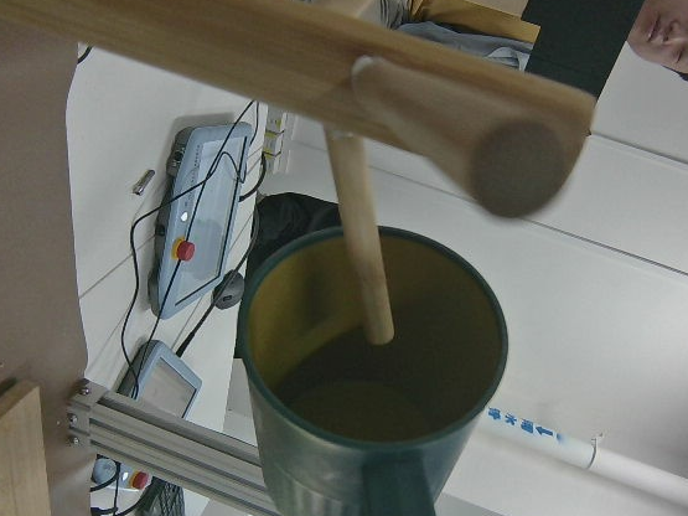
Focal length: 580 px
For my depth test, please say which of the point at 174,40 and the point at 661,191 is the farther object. point at 661,191
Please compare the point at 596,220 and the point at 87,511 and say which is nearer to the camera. point at 87,511
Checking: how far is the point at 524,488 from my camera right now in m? 2.44
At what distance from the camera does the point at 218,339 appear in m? 1.29
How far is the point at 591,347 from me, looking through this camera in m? 2.56
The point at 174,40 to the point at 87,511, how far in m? 0.69
